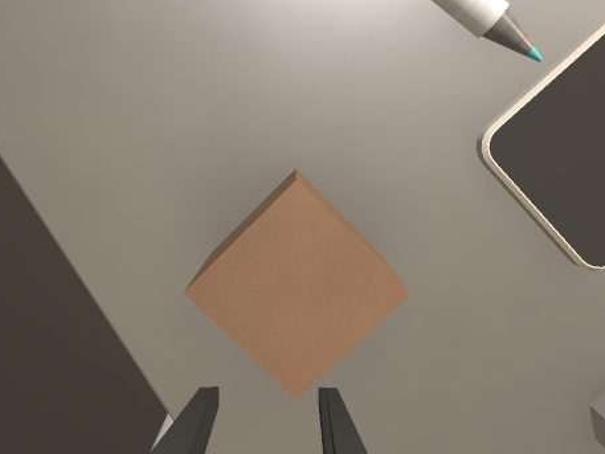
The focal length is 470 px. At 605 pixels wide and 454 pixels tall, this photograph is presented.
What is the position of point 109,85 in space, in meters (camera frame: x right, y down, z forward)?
(-0.071, -0.052, 0.165)

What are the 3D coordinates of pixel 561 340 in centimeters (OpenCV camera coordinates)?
(9.9, 4.3, 18.7)

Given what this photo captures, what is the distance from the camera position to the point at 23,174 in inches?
6.72

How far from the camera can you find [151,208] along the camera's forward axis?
0.572 feet

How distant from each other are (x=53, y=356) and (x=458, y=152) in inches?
44.94

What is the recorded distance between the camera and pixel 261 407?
191 millimetres

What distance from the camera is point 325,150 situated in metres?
0.17

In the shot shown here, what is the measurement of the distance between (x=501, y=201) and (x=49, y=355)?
3.761 ft

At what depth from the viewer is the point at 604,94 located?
16.1 centimetres

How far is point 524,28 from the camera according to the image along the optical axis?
16.4cm

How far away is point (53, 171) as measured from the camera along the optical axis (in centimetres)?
17.1

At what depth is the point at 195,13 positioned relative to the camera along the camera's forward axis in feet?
0.53

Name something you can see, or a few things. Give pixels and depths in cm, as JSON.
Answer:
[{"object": "cube", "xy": [297, 285], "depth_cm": 13.3}]
